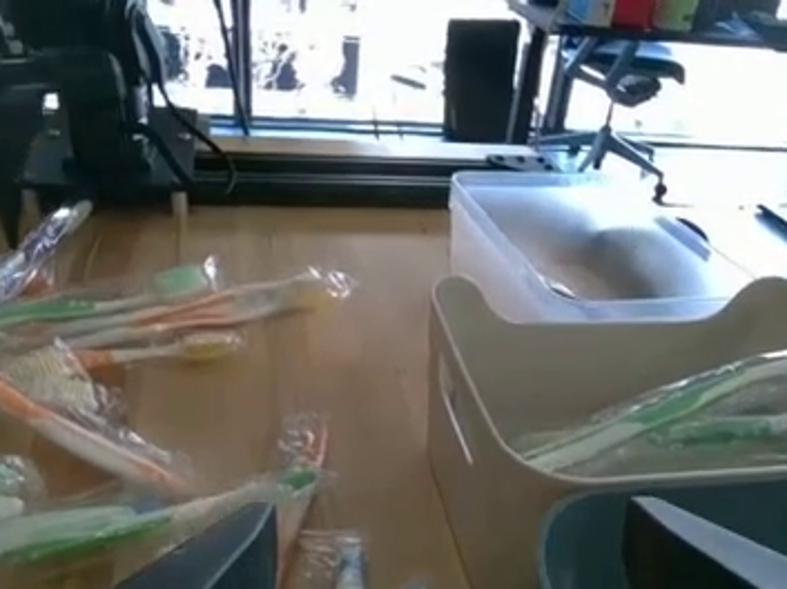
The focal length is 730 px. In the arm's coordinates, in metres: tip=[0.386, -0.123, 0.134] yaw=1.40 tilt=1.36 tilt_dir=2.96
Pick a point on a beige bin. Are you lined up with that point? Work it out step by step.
Beige bin: pixel (739, 413)
Going straight down, the gripper lands: below the picture
Offset right in the picture ≈ 0.139 m
Offset up in the picture ≈ 0.171 m
Picture right, in the arm's axes = (cos(yaw), sin(yaw)) = (cos(1.40), sin(1.40)) = (0.170, 0.985)
Picture up, in the arm's axes = (-sin(yaw), cos(yaw)) = (-0.985, 0.170)
Move = offset right · picture right + offset up · picture up = 0.139 · (0.170, 0.985) + 0.171 · (-0.985, 0.170) = (-0.145, 0.166) m
Goal = tip + move = (0.386, -0.123) + (-0.145, 0.166) = (0.241, 0.043) m
Distance to move = √((-0.145)² + 0.166²) = 0.220 m
Lined up (within 0.02 m)? 0.220 ≥ 0.02, so no
